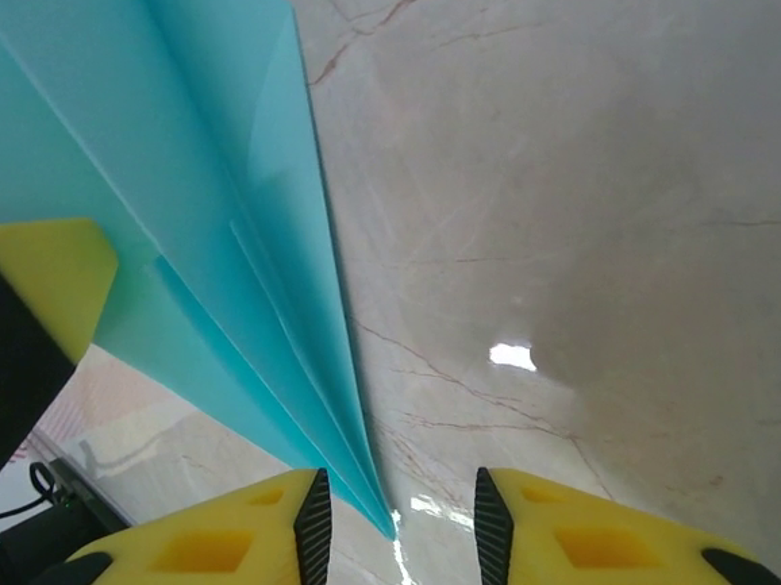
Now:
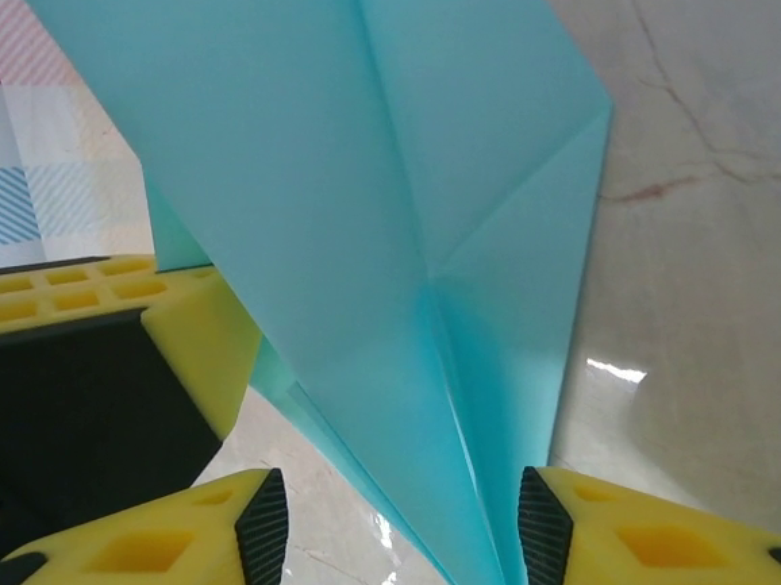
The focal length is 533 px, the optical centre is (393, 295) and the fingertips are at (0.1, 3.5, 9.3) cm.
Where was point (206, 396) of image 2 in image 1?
[47, 314]
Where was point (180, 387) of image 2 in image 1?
[20, 304]
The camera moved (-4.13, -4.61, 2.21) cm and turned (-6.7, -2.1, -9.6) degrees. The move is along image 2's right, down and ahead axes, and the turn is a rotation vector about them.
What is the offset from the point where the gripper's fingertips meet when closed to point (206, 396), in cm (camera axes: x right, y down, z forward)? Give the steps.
Match in image 1: (47, 314)
Lens distortion: small
Corrected for the turn = (47, 314) rotated by (6.7, 2.1, 9.6) degrees = (78, 196)
Shift in y = 196 − 396 = -200 px
Pixels from centre = 196 − 295 = -99 px
Depth = (focal length × move down − pixels from centre × move ahead) / shift = (533 × (-4.61) − (-99) × 2.21) / (-200) = (-2457.13 − (-218.79)) / (-200) = -2238.34 / (-200) = 11.2 cm
Right of the camera = (x − centre x) × depth / focal length = (206 − 393) × 11.2 / 533 = -3.9 cm
Down from the camera = (y − centre y) × depth / focal length = (396 − 295) × 11.2 / 533 = 2.1 cm
From the fingertips = (right, down, depth) − fingertips = (-3.9, 2.1, 11.2) − (0.1, 3.5, 9.3) = (-4.0, -1.4, 1.9) cm
If I closed now, would that point be between the fingertips? no
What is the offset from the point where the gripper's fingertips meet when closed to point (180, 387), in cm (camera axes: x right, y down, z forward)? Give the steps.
Match in image 1: (20, 304)
Lens distortion: small
Corrected for the turn = (20, 304) rotated by (6.7, 2.1, 9.6) degrees = (53, 182)
Shift in y = 182 − 387 = -205 px
Pixels from centre = 182 − 295 = -113 px
Depth = (focal length × move down − pixels from centre × move ahead) / shift = (533 × (-4.61) − (-113) × 2.21) / (-205) = (-2457.13 − (-249.73)) / (-205) = -2207.4 / (-205) = 10.8 cm
Right of the camera = (x − centre x) × depth / focal length = (180 − 393) × 10.8 / 533 = -4.3 cm
Down from the camera = (y − centre y) × depth / focal length = (387 − 295) × 10.8 / 533 = 1.9 cm
From the fingertips = (right, down, depth) − fingertips = (-4.3, 1.9, 10.8) − (0.1, 3.5, 9.3) = (-4.4, -1.6, 1.5) cm
If I closed now, would that point be between the fingertips? no
